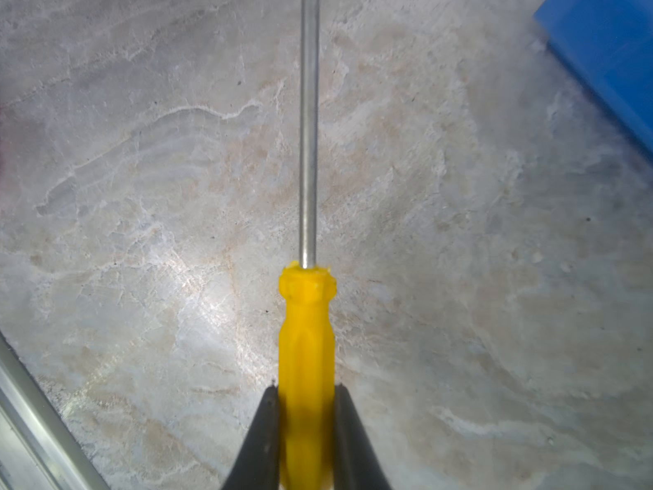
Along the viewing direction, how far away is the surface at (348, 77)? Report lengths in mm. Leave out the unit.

181

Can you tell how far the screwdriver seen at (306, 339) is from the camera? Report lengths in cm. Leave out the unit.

7.5

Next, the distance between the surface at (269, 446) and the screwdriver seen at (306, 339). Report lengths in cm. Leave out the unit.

2.4

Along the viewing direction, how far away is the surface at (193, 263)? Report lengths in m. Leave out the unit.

0.180

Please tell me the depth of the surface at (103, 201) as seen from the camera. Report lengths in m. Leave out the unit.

0.185

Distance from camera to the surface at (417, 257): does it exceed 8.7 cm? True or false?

True

